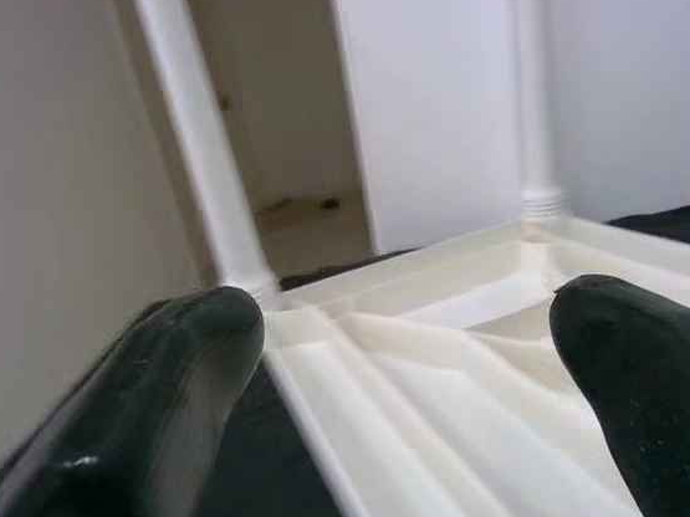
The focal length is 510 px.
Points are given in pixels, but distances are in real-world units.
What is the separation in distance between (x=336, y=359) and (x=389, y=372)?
2.04 inches

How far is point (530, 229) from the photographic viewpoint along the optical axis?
0.58 m

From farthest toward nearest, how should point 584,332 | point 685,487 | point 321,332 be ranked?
point 321,332 > point 584,332 > point 685,487

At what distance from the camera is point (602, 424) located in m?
0.09

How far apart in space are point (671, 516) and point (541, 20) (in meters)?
0.59

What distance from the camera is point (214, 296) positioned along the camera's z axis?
0.297ft

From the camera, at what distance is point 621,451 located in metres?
0.08

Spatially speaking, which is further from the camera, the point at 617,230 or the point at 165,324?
the point at 617,230

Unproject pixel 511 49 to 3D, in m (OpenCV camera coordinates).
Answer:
(0.186, -0.234, 0.569)

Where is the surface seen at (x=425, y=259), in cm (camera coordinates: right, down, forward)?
(8.8, 0.1, 55.6)

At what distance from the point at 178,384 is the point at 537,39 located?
0.59 m

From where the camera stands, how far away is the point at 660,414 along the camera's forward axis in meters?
0.07

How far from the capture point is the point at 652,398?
2.79 inches

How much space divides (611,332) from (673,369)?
0.041ft

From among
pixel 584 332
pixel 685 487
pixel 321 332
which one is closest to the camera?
pixel 685 487

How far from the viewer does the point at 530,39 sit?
54.9cm

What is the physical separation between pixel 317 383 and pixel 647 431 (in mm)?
360

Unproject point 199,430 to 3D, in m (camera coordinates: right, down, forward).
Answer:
(-0.020, 0.024, 0.071)

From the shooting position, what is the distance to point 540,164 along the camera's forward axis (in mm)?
569

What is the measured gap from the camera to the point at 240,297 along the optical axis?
0.10 m

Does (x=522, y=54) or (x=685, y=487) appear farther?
(x=522, y=54)

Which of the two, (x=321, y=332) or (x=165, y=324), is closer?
(x=165, y=324)

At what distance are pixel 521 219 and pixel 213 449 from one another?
1.836 ft
